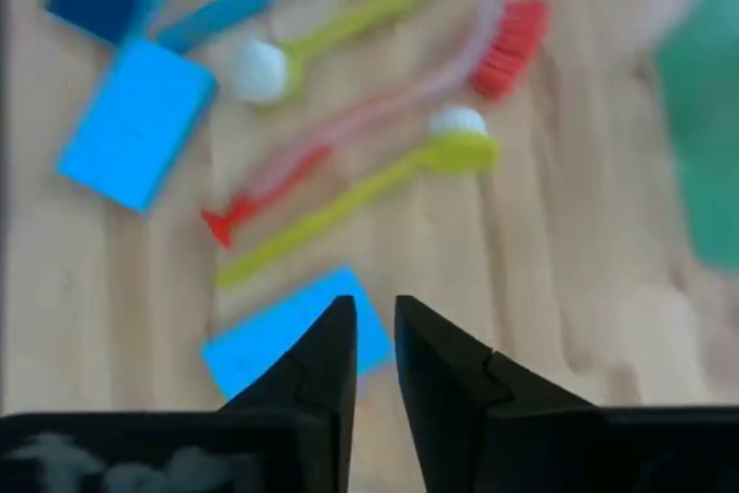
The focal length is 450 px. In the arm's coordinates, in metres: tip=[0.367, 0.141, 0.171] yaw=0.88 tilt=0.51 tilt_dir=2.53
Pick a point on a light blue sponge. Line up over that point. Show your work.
Light blue sponge: pixel (156, 93)
Going straight down, the gripper lands at: (371, 318)
Error right in the image ≈ -0.138 m
Error up in the image ≈ 0.144 m
Image right, in the arm's axes = (cos(yaw), sin(yaw)) = (cos(0.88), sin(0.88)) = (0.637, 0.771)
Image up, in the arm's axes = (-sin(yaw), cos(yaw)) = (-0.771, 0.637)
Move = error right · image right + error up · image up = -0.138 · (0.637, 0.771) + 0.144 · (-0.771, 0.637) = (-0.199, -0.015) m
New position = tip + move = (0.367, 0.141) + (-0.199, -0.015) = (0.168, 0.126) m
Distance to move = √((-0.199)² + (-0.015)²) = 0.200 m
Lined up to begin with (within 0.02 m)? 0.200 ≥ 0.02, so no
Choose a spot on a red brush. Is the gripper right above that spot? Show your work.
Red brush: pixel (497, 52)
Going straight down, the gripper lands at: (371, 318)
Error right in the image ≈ 0.081 m
Error up in the image ≈ 0.167 m
Image right, in the arm's axes = (cos(yaw), sin(yaw)) = (cos(0.88), sin(0.88)) = (0.637, 0.771)
Image up, in the arm's axes = (-sin(yaw), cos(yaw)) = (-0.771, 0.637)
Move = error right · image right + error up · image up = 0.081 · (0.637, 0.771) + 0.167 · (-0.771, 0.637) = (-0.077, 0.169) m
New position = tip + move = (0.367, 0.141) + (-0.077, 0.169) = (0.290, 0.310) m
Distance to move = √((-0.077)² + 0.169²) = 0.186 m
Lined up (within 0.02 m)? 0.186 ≥ 0.02, so no
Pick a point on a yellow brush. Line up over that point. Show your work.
Yellow brush: pixel (460, 151)
Going straight down, the gripper lands at: (371, 318)
Error right in the image ≈ 0.055 m
Error up in the image ≈ 0.101 m
Image right, in the arm's axes = (cos(yaw), sin(yaw)) = (cos(0.88), sin(0.88)) = (0.637, 0.771)
Image up, in the arm's axes = (-sin(yaw), cos(yaw)) = (-0.771, 0.637)
Move = error right · image right + error up · image up = 0.055 · (0.637, 0.771) + 0.101 · (-0.771, 0.637) = (-0.043, 0.107) m
New position = tip + move = (0.367, 0.141) + (-0.043, 0.107) = (0.324, 0.248) m
Distance to move = √((-0.043)² + 0.107²) = 0.115 m
Lined up to begin with (within 0.02 m)? 0.115 ≥ 0.02, so no
